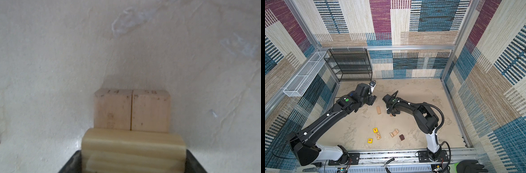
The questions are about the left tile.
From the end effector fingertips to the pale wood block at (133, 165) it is 0.8 cm.
